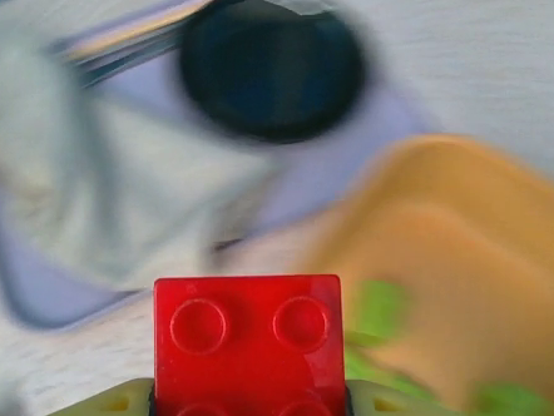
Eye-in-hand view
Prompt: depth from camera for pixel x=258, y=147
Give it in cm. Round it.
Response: 34 centimetres

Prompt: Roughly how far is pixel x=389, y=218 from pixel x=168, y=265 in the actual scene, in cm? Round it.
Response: 15 centimetres

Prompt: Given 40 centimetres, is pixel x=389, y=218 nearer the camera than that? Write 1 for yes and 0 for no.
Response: 1

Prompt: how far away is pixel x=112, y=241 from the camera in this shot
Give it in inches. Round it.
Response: 12 inches

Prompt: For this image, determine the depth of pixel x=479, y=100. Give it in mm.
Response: 387 millimetres

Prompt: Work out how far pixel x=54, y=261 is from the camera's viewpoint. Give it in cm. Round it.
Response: 29 centimetres

